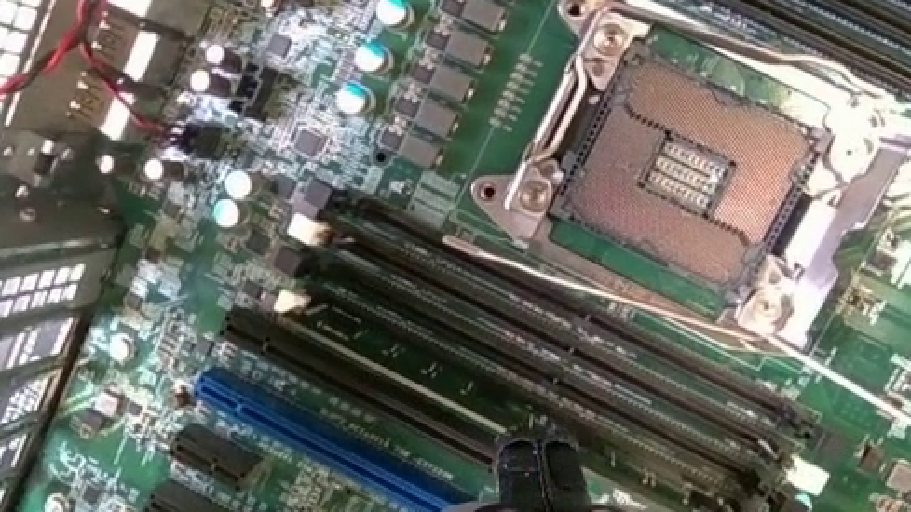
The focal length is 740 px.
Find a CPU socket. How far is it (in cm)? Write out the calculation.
Location: (734, 192)
Opposite edges: (552, 100), (839, 239)
Span in pixels = √((839 - 552)² + (239 - 100)²) = 319 px
Actual span ≈ 8.3 cm
Depth = focal length × actual span / span in pixels = 740 × 8.3 / 319 = 19.3 cm
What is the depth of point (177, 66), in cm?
21.3
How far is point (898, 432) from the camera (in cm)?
20.0
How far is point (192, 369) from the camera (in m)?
0.224
